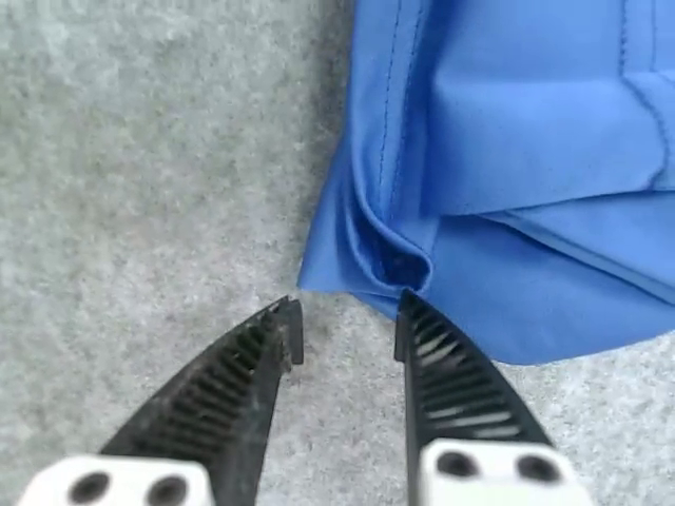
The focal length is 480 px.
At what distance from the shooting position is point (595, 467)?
211 mm

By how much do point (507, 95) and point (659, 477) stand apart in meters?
0.204

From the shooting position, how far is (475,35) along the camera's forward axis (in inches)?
4.90

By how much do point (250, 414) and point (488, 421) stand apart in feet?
0.147

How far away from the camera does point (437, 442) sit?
0.081m

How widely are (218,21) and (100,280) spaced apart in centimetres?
8.4

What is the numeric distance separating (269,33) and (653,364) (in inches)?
7.57

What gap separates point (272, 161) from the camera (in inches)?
5.64

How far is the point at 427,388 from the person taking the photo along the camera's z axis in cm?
9.6

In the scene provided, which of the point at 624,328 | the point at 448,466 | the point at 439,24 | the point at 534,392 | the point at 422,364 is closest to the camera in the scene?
the point at 448,466

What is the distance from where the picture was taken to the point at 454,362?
10.2 centimetres

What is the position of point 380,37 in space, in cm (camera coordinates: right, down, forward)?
(1.3, -5.5, 12.6)

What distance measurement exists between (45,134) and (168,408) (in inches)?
3.46

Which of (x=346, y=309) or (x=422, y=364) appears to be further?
(x=346, y=309)

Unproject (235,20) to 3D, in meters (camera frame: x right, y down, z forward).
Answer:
(-0.026, -0.061, 0.129)

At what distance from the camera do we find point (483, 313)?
157 mm

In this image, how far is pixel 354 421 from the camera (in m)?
0.181

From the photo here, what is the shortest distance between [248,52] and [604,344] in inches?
5.59

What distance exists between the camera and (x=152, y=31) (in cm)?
12.7

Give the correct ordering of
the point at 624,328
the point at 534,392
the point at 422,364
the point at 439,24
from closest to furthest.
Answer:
1. the point at 422,364
2. the point at 439,24
3. the point at 624,328
4. the point at 534,392

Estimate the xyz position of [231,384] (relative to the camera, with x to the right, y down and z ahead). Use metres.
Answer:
(-0.021, 0.028, 0.099)

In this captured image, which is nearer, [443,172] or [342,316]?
[443,172]

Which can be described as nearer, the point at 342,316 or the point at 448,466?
the point at 448,466
